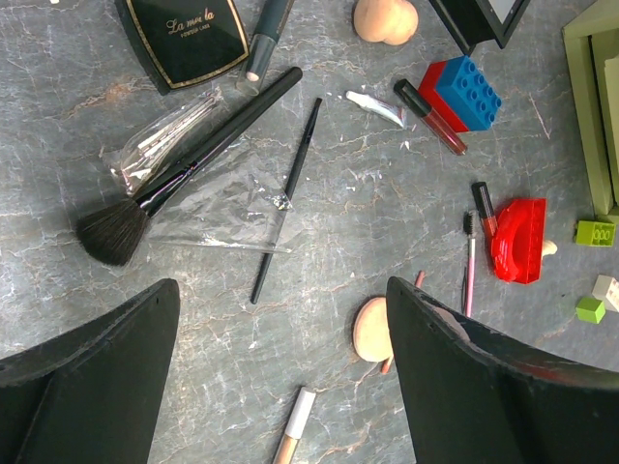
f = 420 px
I'm checking: pixel (481,259) further than 8 in from the camera? Answer yes or no.
Answer:
yes
I'm checking: pixel (8,104) further than 20 in from the camera? Answer yes or no.
Answer:
no
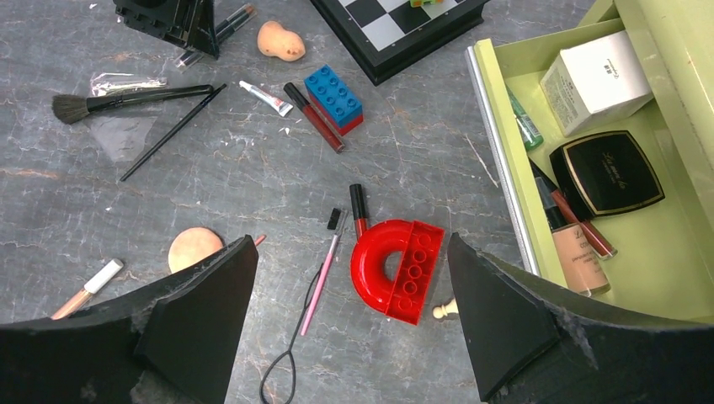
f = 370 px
I'm checking: pixel (676,86) further than 18 in from the camera? Answer yes or no.
Answer:
no
I'm checking: pixel (296,112) further than 40 in from the camera? Answer yes or no.
Answer:
no
